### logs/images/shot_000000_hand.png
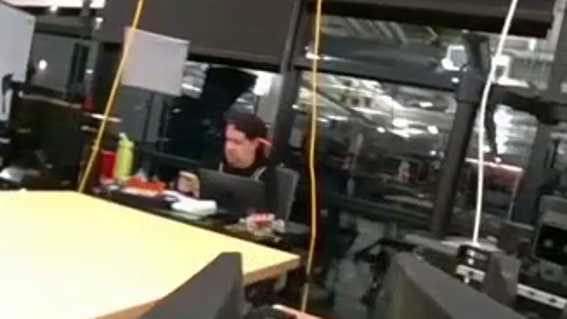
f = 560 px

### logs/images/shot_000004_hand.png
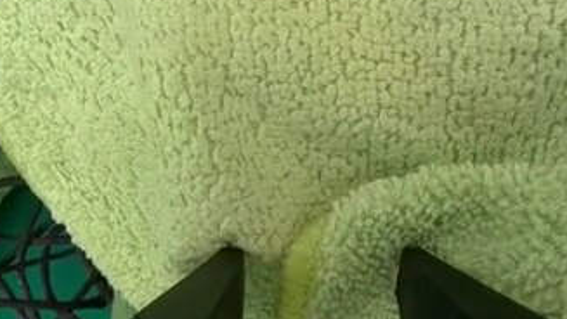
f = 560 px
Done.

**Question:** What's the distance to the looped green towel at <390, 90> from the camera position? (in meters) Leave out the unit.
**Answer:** 0.10

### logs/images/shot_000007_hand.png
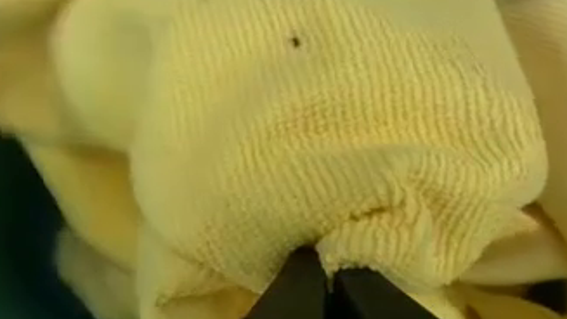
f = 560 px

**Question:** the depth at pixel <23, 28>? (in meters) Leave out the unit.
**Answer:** 0.16

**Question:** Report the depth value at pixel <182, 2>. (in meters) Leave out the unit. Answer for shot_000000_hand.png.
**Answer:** 4.00

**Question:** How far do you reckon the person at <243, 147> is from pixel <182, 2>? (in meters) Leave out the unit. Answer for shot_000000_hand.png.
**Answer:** 1.32

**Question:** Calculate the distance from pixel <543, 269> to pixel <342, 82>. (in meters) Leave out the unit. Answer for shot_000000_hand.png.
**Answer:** 3.22

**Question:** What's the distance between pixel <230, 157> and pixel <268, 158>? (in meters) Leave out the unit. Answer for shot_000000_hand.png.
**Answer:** 0.23

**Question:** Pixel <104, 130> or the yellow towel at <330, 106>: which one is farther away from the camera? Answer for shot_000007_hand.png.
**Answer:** pixel <104, 130>

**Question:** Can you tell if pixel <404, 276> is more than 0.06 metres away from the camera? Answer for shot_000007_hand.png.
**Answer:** yes

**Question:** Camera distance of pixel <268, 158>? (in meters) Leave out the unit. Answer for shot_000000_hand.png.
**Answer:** 3.39

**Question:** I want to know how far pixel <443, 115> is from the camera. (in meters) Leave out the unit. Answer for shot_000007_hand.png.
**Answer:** 0.11

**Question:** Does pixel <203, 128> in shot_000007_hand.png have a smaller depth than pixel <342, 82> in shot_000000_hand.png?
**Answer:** yes

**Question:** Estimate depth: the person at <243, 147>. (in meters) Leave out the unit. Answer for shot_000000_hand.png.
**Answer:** 3.36

